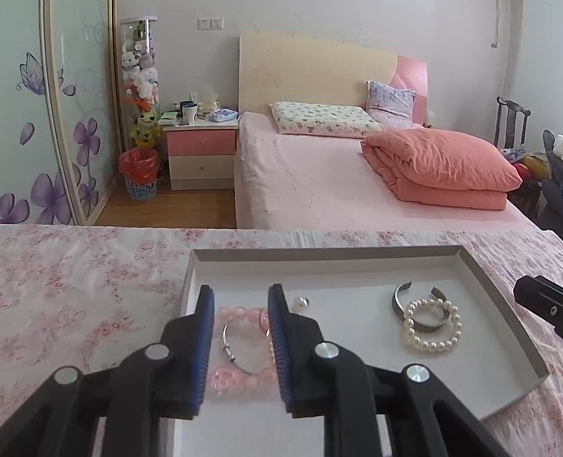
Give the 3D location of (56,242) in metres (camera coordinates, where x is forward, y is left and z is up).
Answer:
(0.309, 0.285, -0.020)

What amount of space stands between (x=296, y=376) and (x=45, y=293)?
0.994 ft

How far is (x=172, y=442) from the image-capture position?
14.1cm

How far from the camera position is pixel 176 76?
1820mm

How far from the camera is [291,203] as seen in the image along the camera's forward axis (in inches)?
41.82

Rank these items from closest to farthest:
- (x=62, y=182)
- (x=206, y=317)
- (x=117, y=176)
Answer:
(x=206, y=317)
(x=62, y=182)
(x=117, y=176)

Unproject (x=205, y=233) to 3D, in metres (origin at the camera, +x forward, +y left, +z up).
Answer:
(0.364, 0.093, -0.006)

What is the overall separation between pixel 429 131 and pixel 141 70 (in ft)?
5.594

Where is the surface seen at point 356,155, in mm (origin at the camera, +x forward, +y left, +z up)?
(1534, -404, 383)

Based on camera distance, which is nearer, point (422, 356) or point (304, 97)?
point (422, 356)

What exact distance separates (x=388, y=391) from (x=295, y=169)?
126.6 cm

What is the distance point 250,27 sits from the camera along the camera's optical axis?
1723mm

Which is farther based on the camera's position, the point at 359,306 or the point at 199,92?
the point at 199,92

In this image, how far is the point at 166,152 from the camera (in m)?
1.883

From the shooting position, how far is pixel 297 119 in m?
1.683

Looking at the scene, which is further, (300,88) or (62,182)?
(300,88)

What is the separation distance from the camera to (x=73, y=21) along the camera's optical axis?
39.53 inches

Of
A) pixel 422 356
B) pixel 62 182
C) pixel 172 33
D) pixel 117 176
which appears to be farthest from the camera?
pixel 117 176

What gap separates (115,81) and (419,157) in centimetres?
194.7

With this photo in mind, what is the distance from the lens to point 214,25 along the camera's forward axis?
5.476ft

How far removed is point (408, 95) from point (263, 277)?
224.1 centimetres

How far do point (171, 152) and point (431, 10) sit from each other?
235.3 centimetres

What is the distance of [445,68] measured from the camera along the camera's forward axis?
80.95 inches
